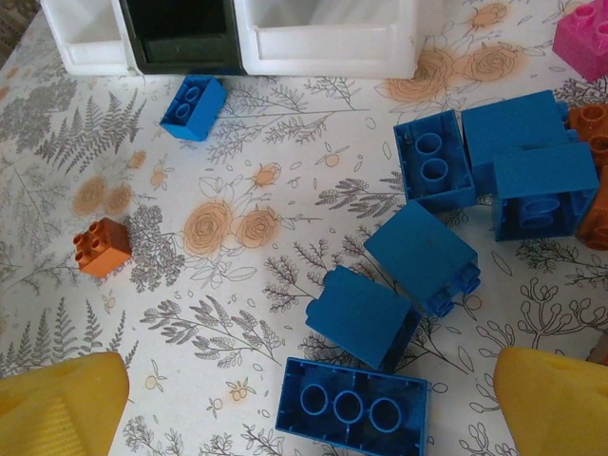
**Question:** Listing them left to right as the camera sees them, which should I name first, the orange-brown brick at (102,247) or the magenta-pink lego at (581,33)?
**Answer:** The orange-brown brick.

**Question:** Which appears later when sweeping across the photo from right to left, the magenta-pink lego at (581,33) or the orange-brown brick at (102,247)?
**Answer:** The orange-brown brick.

**Question:** Which of the orange-brown brick at (102,247) or the magenta-pink lego at (581,33) has the larger y coordinate if y increases downward in the image?
**Answer:** The orange-brown brick.

